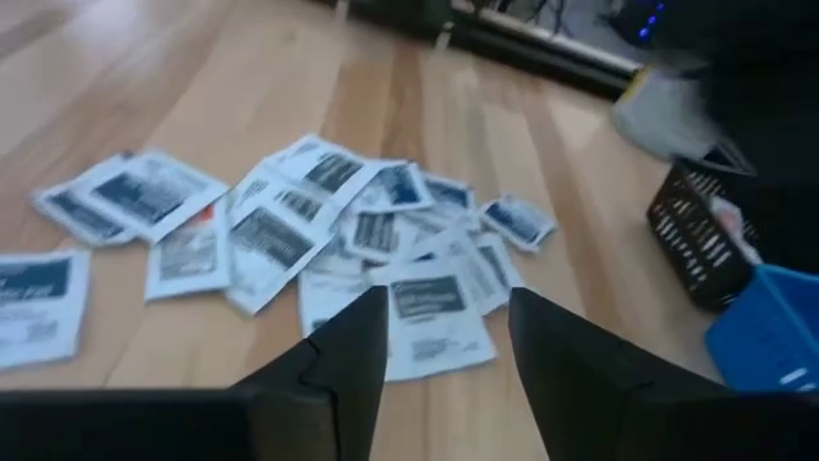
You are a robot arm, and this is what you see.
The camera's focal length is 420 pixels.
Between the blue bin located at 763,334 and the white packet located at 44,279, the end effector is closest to the white packet.
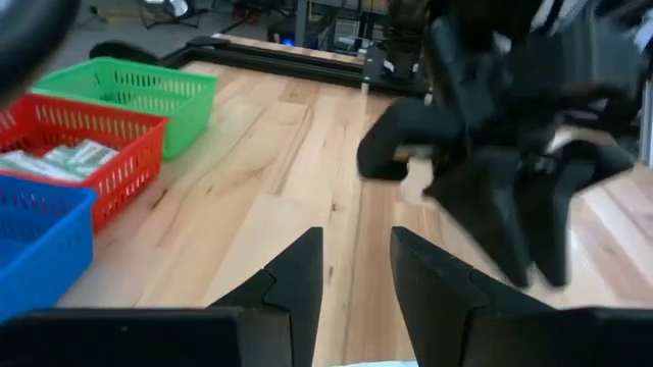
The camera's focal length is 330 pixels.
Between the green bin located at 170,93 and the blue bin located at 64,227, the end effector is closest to the blue bin.
